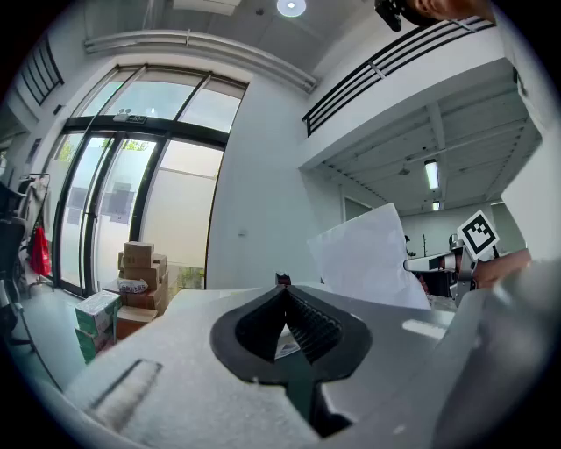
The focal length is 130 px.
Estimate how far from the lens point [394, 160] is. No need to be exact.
Seen from the camera, point [394, 160] lies at a depth of 188 cm.
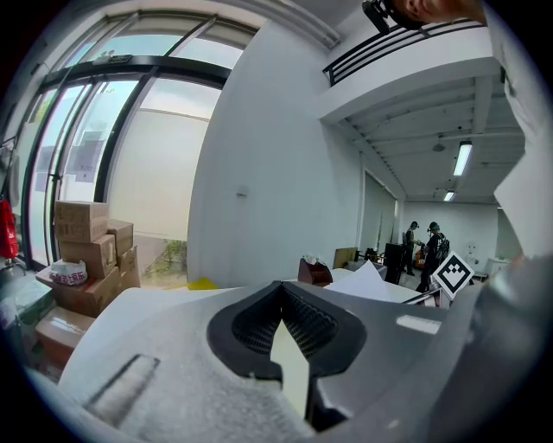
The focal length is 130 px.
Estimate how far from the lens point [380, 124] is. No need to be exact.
Seen from the camera, point [380, 124] lies at a depth of 141 cm.
